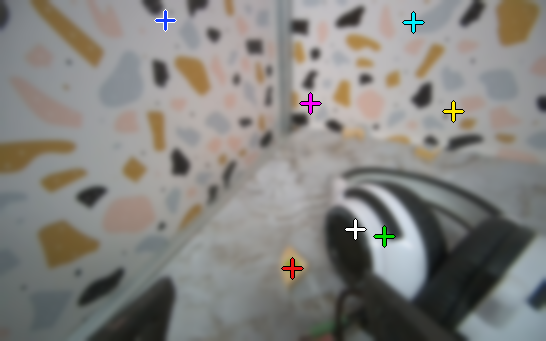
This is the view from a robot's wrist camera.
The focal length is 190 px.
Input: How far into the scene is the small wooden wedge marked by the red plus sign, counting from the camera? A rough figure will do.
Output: About 20 cm.
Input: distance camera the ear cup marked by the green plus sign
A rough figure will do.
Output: About 14 cm.
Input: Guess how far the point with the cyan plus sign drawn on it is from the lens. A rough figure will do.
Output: About 33 cm.
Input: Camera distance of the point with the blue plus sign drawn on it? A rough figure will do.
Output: About 24 cm.
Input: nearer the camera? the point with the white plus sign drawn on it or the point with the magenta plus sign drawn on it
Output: The point with the white plus sign drawn on it.
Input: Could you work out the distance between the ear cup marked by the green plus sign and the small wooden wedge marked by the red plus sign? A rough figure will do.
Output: About 10 cm.
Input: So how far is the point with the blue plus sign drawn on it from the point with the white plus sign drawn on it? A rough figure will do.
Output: About 31 cm.
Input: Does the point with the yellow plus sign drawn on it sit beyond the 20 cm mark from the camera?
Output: Yep.
